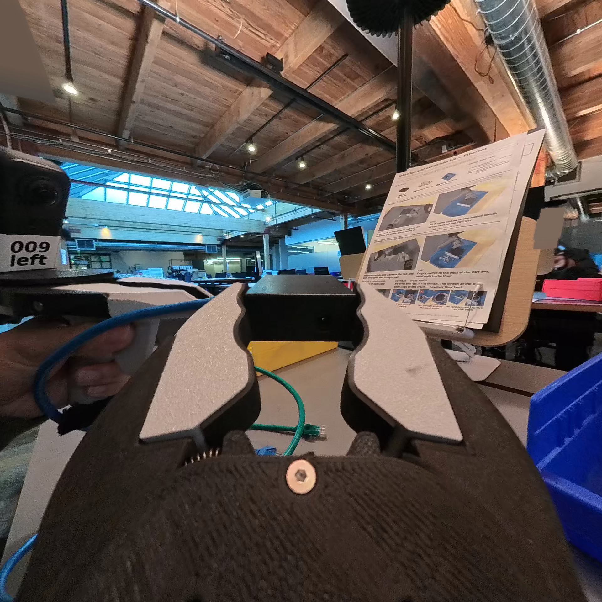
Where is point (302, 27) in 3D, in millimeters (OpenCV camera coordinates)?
(11, -2788, 2574)

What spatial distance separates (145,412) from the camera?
66 millimetres

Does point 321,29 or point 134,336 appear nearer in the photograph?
point 134,336

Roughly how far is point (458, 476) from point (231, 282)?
4.799 meters

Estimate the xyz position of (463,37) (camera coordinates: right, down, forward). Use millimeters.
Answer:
(1414, -2296, 2201)

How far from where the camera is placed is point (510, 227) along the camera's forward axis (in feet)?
1.436

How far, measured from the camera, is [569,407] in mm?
222

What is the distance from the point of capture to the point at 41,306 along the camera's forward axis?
145 millimetres

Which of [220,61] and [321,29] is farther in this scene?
[220,61]

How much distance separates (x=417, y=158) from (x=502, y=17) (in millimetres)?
3365

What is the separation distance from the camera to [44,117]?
349.8cm

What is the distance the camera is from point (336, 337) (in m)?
0.125

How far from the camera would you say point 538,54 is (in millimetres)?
2176

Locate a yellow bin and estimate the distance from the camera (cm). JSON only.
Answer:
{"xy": [290, 353], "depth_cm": 56.0}

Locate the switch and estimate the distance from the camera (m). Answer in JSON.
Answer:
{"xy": [299, 309], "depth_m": 0.120}

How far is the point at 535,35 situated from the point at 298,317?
340.1cm

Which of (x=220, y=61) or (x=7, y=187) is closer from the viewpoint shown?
(x=7, y=187)

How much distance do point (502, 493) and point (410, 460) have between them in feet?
0.057

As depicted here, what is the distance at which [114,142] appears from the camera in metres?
4.361

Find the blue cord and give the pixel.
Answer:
(97, 325)
